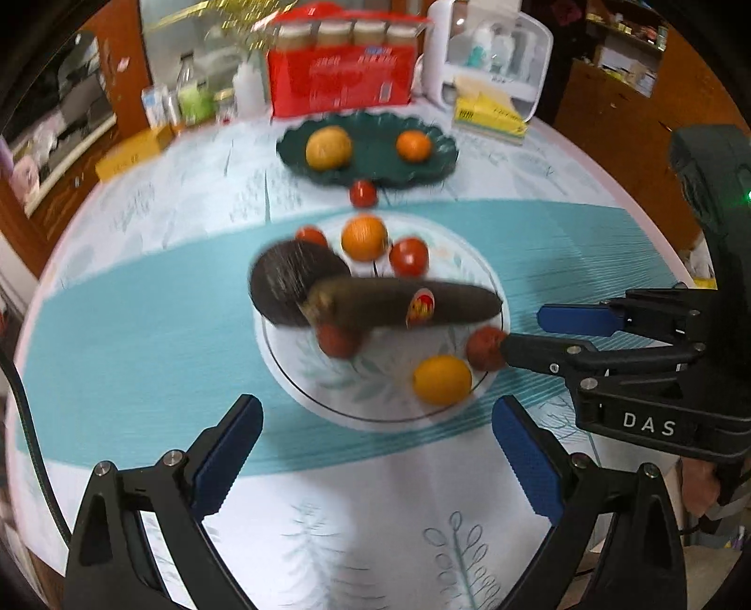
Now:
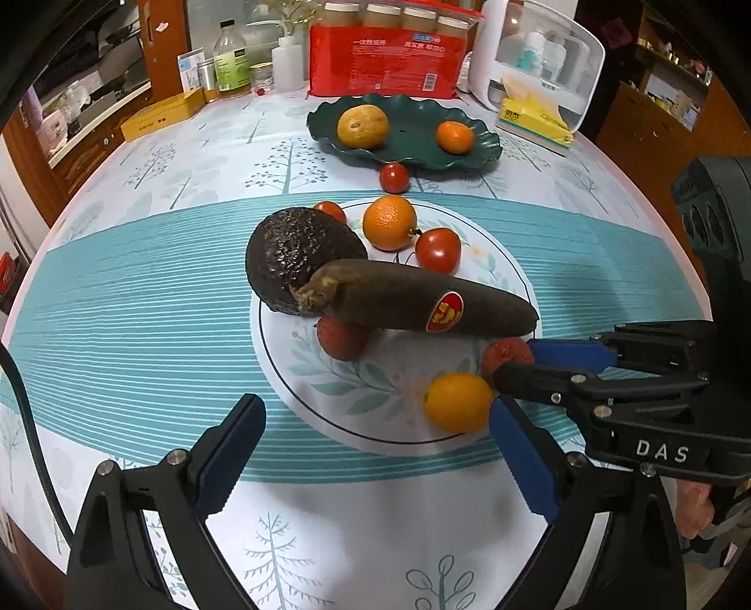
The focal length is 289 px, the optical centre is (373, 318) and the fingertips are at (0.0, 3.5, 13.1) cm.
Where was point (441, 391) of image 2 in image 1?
[427, 373]
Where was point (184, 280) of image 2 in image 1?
[185, 310]
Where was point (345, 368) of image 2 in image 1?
[344, 365]
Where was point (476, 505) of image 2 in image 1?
[472, 465]
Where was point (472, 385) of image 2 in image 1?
[452, 364]
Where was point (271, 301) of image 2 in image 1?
[275, 318]
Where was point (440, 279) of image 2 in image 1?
[414, 283]
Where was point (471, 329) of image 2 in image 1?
[445, 319]
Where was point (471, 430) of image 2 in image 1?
[456, 402]
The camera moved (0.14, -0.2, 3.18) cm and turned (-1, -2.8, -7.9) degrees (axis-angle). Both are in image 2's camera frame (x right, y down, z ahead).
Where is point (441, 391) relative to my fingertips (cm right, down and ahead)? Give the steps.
Match in image 1: (427, 373)
Lens distortion: too large to triangulate
Depth by eye ≈ 13.3 cm
Right of the camera ≈ 3.3 cm
Down from the camera ≈ 3.5 cm
From the fingertips = (right, down, depth) - fingertips = (3.3, 3.5, 13.3) - (0.0, 3.5, 13.1) = (3.3, 0.0, 0.2) cm
Is that point where the fingertips would close? maybe
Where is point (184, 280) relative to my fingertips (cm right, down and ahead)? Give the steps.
Match in image 1: (185, 310)
Lens distortion: too large to triangulate
Depth by eye ≈ 18.5 cm
Right of the camera ≈ -14.4 cm
Down from the camera ≈ -2.9 cm
From the fingertips = (right, down, depth) - fingertips = (-14.4, -2.9, 18.5) - (0.0, 3.5, 13.1) = (-14.4, -6.4, 5.4) cm
Is that point where the fingertips would close? no
